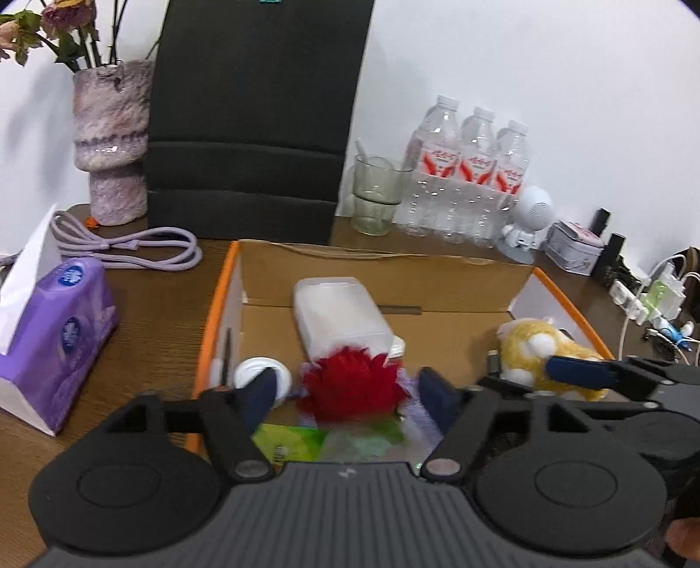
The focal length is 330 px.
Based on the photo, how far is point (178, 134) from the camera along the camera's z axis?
314mm

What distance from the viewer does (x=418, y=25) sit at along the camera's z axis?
0.341m

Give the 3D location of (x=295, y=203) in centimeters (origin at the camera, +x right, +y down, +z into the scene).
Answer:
(-6.5, -10.9, 38.6)

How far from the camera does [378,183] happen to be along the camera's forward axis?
428 mm

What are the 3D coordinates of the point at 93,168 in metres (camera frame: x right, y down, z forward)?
(-0.333, -0.163, 0.309)

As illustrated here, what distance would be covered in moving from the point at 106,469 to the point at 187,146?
1.229 feet

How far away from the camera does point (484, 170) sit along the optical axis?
17.03 inches

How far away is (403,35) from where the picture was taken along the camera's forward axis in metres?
0.351

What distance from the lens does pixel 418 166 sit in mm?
434

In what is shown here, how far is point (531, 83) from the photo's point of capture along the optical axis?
0.386 meters

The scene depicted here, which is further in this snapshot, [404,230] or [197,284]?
[404,230]

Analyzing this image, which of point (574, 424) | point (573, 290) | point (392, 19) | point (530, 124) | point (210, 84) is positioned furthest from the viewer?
point (573, 290)

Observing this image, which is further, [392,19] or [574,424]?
[392,19]

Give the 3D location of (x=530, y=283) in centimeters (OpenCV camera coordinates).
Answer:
(21.0, -1.0, 33.4)

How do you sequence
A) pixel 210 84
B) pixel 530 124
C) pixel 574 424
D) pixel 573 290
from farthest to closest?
1. pixel 573 290
2. pixel 530 124
3. pixel 210 84
4. pixel 574 424

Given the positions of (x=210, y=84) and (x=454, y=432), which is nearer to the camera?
(x=454, y=432)

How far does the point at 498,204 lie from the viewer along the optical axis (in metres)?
0.473

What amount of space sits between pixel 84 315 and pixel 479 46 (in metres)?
0.579

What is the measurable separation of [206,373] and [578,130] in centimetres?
65.7

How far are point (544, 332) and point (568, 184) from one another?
0.459 meters

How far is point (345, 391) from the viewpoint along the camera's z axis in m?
0.138

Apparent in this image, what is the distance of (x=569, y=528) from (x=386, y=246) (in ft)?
1.445

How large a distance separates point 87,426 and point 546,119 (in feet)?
2.312
